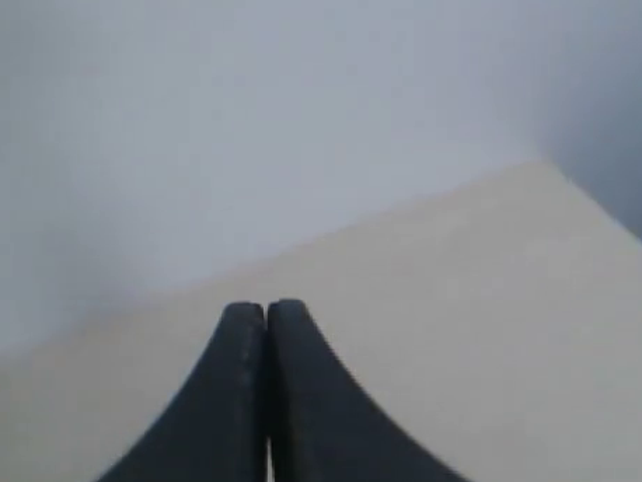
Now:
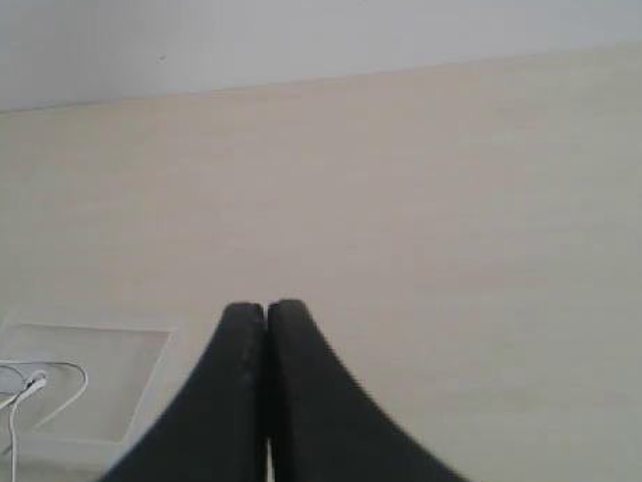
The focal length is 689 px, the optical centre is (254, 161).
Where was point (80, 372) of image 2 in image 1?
out of view
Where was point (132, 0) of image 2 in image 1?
[110, 241]
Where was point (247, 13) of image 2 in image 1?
[199, 228]
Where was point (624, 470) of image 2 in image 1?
out of view
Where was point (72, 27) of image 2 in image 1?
[67, 270]
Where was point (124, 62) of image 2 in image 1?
[113, 284]
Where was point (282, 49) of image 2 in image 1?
[232, 246]
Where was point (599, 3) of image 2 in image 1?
[456, 161]
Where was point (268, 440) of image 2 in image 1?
on the gripper
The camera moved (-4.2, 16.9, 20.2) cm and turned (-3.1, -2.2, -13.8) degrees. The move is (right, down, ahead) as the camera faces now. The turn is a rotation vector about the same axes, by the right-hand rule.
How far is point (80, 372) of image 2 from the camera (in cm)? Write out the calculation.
In image 1: out of view, so can't triangulate
Depth by eye ≈ 39.0 cm
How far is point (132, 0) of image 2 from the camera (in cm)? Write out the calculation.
In image 1: (110, 241)
Lens distortion: small
Corrected for the turn = (110, 241) rotated by (3.1, 2.2, 13.8) degrees = (127, 170)
Disparity in y = 170 - 0 = 170 px
Pixels from centre = 170 - 161 = 9 px
Depth = (focal length × move down - pixels from centre × move ahead) / disparity = (689 × 16.9 - 9 × 20.2) / 170 = (11644.1 - 181.8) / 170 = 11462.3 / 170 = 67.4 cm
